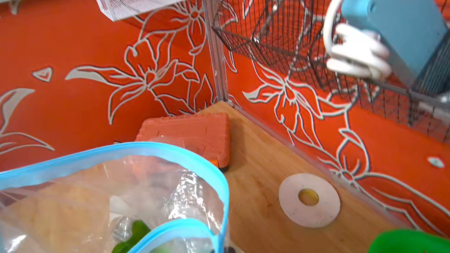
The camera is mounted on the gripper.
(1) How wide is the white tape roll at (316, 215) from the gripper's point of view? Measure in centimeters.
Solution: Roughly 12.4 cm.
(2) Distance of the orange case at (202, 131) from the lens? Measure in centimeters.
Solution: Close to 61.3 cm.
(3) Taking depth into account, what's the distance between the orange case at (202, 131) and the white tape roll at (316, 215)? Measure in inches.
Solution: Roughly 13.3 in.
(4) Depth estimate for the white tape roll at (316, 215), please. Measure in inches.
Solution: 17.5 in, roughly.
